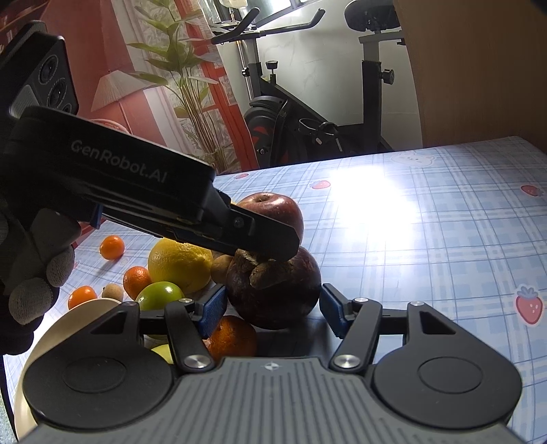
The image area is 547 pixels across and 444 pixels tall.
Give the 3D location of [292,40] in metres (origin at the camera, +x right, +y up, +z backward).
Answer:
(0.126, 0.954, -1.054)

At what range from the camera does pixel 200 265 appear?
20.2 centimetres

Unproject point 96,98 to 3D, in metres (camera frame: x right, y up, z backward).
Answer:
(-0.625, 0.467, -0.694)

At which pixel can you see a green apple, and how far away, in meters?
(159,294), 0.164 meters

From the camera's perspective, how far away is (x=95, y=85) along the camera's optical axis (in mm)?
674

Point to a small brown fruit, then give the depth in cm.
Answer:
[112,292], 21.9 cm

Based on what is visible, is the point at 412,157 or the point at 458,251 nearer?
the point at 458,251

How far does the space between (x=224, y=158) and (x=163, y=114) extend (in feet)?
1.138

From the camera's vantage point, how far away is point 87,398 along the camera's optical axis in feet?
0.115

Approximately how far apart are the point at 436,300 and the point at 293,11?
1.356 meters

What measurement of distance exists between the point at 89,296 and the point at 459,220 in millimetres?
395

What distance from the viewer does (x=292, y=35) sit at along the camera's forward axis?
3.387 ft

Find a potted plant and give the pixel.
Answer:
(185, 79)

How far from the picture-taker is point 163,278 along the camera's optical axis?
19.8cm

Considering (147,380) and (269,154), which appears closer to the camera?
(147,380)

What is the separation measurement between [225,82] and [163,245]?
1044 millimetres

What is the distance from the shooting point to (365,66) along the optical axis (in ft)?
2.196

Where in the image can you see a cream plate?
(85, 311)

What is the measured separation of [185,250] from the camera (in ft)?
0.664

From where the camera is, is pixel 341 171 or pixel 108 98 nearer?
pixel 341 171

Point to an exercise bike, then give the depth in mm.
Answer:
[308,113], 960 mm

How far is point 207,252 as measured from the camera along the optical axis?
20.7 cm
